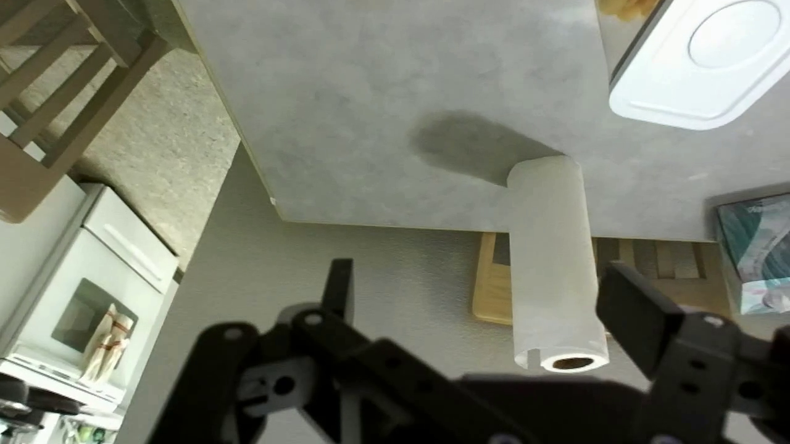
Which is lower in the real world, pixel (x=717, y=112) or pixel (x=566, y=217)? pixel (x=566, y=217)
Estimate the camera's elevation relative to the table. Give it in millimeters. 467
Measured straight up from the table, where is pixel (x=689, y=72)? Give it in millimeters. 163
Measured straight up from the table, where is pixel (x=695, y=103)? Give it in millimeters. 161
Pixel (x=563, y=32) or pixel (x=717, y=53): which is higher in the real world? pixel (x=717, y=53)
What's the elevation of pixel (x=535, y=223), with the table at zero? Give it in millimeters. 110
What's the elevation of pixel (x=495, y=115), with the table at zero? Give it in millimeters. 0
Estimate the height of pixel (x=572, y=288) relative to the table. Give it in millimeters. 206
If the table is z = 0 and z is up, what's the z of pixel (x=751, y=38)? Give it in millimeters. 164
